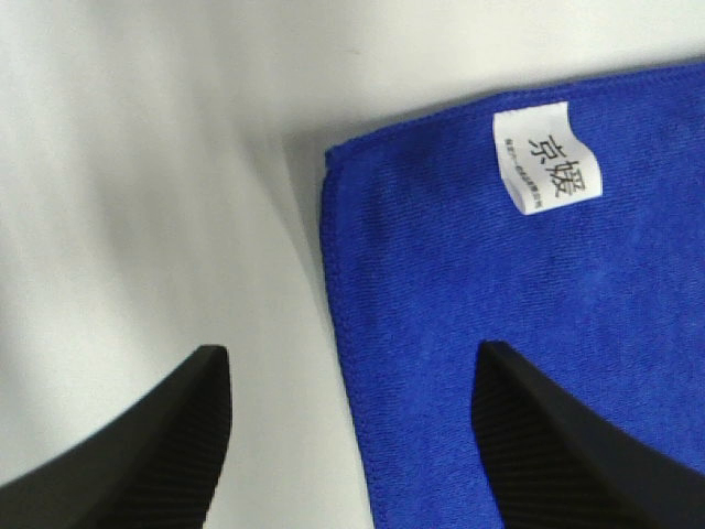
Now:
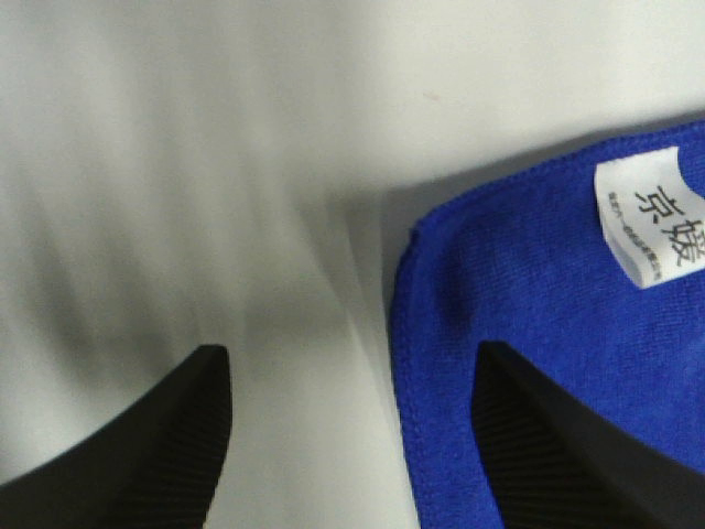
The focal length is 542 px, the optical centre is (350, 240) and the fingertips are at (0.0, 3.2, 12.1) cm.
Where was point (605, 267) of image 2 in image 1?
[506, 204]
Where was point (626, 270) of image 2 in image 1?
[515, 201]
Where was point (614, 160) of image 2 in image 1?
[509, 111]
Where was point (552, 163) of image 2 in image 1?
[454, 110]
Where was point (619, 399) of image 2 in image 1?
[526, 322]
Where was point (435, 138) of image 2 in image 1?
[357, 86]
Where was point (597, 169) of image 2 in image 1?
[495, 118]
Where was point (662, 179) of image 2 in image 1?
[553, 129]
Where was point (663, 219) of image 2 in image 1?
[549, 161]
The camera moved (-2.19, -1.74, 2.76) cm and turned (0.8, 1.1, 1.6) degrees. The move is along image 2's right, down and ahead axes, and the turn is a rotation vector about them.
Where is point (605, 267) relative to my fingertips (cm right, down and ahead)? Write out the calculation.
In image 1: (506, 204)
Lens distortion: small
With the camera's turn undone = (506, 204) rotated by (-0.8, -1.1, -1.6) degrees = (494, 208)
Shift in x = 494 - 605 = -111 px
Pixels from centre = 494 - 350 = 144 px
Depth = (focal length × move right - pixels from centre × move ahead) / shift = (542 × (-2.19) - 144 × 2.76) / (-111) = (-1186.98 - 397.44) / (-111) = -1584.42 / (-111) = 14.3 cm
Right of the camera = (x - centre x) × depth / focal length = (605 - 350) × 14.3 / 542 = 6.7 cm
Down from the camera = (y - centre y) × depth / focal length = (267 - 240) × 14.3 / 542 = 0.7 cm
From the fingertips = (right, down, depth) - fingertips = (6.7, 0.7, 14.3) - (0.0, 3.2, 12.1) = (6.7, -2.5, 2.2) cm
Between the fingers? no
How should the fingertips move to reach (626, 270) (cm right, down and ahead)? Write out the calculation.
In image 1: (515, 201)
Lens distortion: small
With the camera's turn undone = (515, 201) rotated by (-0.8, -1.1, -1.6) degrees = (503, 204)
Shift in x = 503 - 626 = -123 px
Pixels from centre = 503 - 350 = 153 px
Depth = (focal length × move right - pixels from centre × move ahead) / shift = (542 × (-2.19) - 153 × 2.76) / (-123) = (-1186.98 - 422.28) / (-123) = -1609.26 / (-123) = 13.1 cm
Right of the camera = (x - centre x) × depth / focal length = (626 - 350) × 13.1 / 542 = 6.7 cm
Down from the camera = (y - centre y) × depth / focal length = (270 - 240) × 13.1 / 542 = 0.7 cm
From the fingertips = (right, down, depth) - fingertips = (6.7, 0.7, 13.1) - (0.0, 3.2, 12.1) = (6.7, -2.5, 1.0) cm
Between the fingers? no
